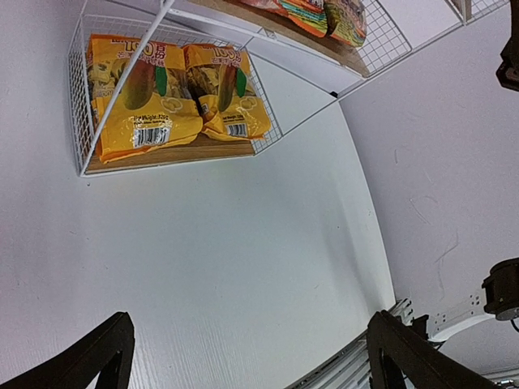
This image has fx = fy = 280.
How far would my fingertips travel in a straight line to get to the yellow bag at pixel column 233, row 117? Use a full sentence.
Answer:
Right now, the yellow bag at pixel column 233, row 117 is 34.7 centimeters from the gripper tips.
